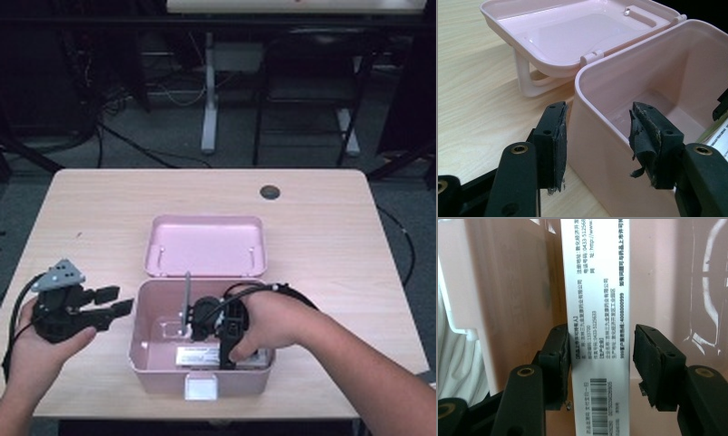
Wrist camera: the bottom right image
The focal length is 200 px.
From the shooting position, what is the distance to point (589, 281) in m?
0.084

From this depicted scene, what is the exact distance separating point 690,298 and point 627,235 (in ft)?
0.390

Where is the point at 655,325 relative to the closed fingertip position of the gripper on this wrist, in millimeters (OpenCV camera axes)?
(56, -8, 67)

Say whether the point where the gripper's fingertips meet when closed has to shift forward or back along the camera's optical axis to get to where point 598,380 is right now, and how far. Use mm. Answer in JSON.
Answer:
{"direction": "back", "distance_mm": 17}

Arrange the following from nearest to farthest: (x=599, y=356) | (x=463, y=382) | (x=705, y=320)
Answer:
(x=599, y=356) → (x=705, y=320) → (x=463, y=382)

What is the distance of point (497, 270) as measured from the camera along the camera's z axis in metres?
0.065

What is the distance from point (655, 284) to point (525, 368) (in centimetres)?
14.2

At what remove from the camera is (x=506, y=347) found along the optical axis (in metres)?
0.070

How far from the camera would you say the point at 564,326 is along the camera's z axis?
0.088m

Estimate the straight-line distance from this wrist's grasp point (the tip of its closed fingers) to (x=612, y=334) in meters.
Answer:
0.026

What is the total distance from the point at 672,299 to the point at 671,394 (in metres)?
0.126

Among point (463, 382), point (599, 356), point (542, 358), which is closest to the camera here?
point (542, 358)

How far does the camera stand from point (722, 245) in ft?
0.512

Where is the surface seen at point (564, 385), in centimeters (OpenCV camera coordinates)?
(-0.7, 2.2, 7.4)

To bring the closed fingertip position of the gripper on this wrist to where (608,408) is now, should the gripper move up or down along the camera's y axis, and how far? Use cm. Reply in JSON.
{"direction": "down", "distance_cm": 3.4}

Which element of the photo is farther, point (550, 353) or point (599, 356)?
point (599, 356)

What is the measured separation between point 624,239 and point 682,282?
11.3 cm

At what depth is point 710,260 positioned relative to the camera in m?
0.160

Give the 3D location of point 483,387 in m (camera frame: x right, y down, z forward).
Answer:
(-0.143, 0.086, 0.282)

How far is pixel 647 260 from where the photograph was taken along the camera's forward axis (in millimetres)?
166

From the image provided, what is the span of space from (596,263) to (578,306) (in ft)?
0.065

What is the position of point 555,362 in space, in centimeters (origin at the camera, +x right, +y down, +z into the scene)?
(-1.0, 1.2, 6.8)

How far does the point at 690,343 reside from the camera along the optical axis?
178mm

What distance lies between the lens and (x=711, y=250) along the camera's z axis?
158 mm

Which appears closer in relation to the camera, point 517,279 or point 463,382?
point 517,279

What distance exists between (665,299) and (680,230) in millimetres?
57
